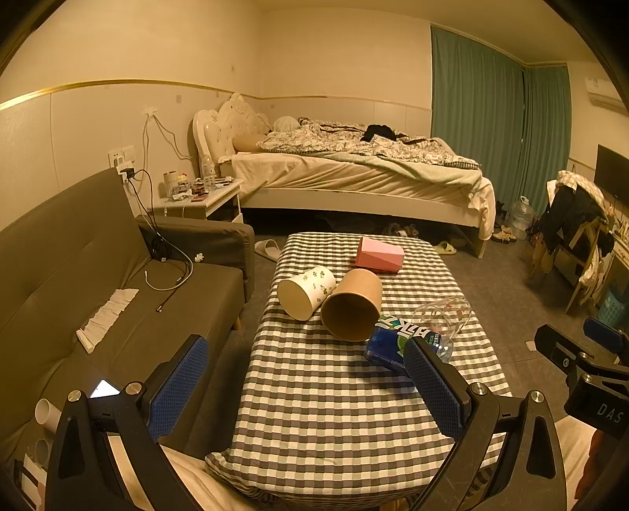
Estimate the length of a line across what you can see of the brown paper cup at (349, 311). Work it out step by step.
Real size ≈ 11.4 cm
Endpoints: (337, 337), (370, 271)
Size in the image = √((370 − 337)² + (337 − 271)²) = 74 px
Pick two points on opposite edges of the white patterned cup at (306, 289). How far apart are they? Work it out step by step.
Real size ≈ 6.0 cm
Endpoints: (300, 274), (315, 310)
Size in the image = √((315 − 300)² + (310 − 274)²) = 39 px
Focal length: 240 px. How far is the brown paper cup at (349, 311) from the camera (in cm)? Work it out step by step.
Distance = focal length × real size / size in the image = 240 × 11.4 / 74 = 37.0 cm
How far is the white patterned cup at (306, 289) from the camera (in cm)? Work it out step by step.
Distance = focal length × real size / size in the image = 240 × 6.0 / 39 = 36.9 cm
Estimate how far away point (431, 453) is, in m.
0.193
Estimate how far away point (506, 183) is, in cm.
239.7
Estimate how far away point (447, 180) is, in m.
1.277
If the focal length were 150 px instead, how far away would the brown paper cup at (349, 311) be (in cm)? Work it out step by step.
Distance = focal length × real size / size in the image = 150 × 11.4 / 74 = 23.1 cm
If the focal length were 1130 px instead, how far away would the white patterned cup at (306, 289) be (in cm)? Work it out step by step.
Distance = focal length × real size / size in the image = 1130 × 6.0 / 39 = 173.8 cm
